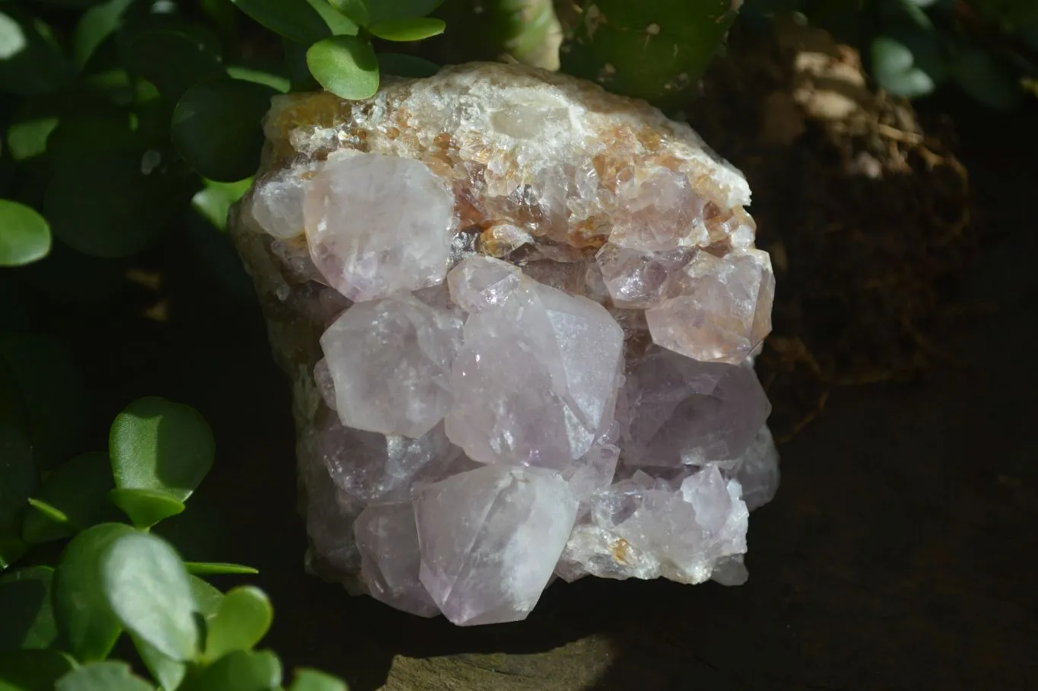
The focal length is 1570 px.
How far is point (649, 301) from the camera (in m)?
0.294
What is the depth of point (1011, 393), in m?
0.348
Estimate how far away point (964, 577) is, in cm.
32.6
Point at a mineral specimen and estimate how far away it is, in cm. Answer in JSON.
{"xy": [509, 339], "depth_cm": 27.8}
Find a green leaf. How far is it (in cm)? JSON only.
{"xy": [113, 202], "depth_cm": 30.1}
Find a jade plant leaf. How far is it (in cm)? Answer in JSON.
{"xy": [86, 593], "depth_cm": 24.9}
